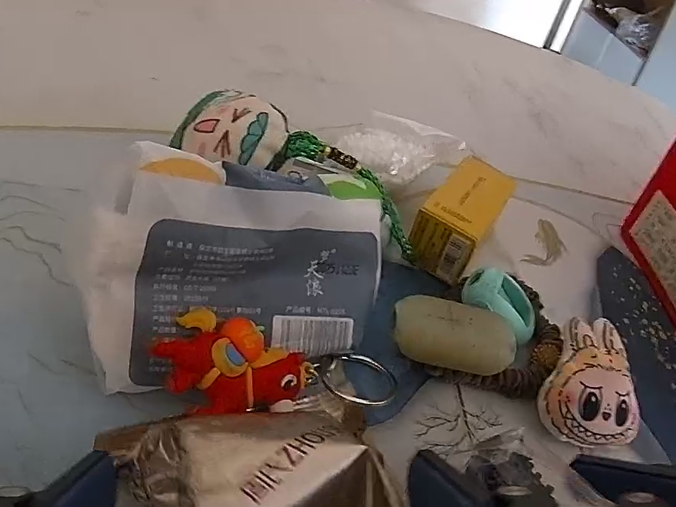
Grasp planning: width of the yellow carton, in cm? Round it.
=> 3 cm
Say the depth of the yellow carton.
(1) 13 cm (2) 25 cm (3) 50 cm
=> 2
